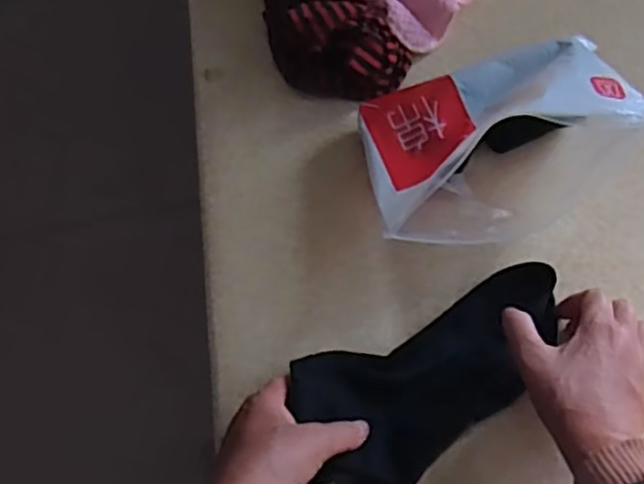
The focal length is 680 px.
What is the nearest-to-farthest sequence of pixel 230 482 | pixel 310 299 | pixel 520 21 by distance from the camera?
pixel 230 482 < pixel 310 299 < pixel 520 21

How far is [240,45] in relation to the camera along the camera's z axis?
0.686 meters

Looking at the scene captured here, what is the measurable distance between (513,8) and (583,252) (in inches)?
10.44

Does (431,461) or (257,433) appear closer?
(257,433)

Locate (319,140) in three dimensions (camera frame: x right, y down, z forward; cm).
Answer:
(-0.2, -9.5, 63.5)

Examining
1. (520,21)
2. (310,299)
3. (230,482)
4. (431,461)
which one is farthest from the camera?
(520,21)

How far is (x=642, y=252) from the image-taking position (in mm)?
577

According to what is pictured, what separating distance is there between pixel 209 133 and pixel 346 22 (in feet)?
0.546

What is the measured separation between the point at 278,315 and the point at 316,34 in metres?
0.254

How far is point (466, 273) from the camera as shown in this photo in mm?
585

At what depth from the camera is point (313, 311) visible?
59.6 cm

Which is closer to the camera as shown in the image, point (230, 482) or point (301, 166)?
point (230, 482)

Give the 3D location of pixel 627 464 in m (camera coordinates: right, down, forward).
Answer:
(0.184, 0.133, 0.408)

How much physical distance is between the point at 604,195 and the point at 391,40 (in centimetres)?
24.0

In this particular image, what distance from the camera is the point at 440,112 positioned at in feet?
1.922

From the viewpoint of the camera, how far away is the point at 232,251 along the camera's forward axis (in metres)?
0.610

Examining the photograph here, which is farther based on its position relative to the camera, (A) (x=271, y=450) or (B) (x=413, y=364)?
(B) (x=413, y=364)

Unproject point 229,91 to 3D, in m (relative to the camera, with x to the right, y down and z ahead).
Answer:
(-0.091, -0.148, 0.670)

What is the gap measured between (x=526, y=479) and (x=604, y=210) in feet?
0.773

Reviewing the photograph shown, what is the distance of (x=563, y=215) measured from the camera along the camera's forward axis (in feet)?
1.902

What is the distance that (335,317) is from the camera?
23.35 inches

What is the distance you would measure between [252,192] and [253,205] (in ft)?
0.041

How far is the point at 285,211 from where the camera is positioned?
619 millimetres
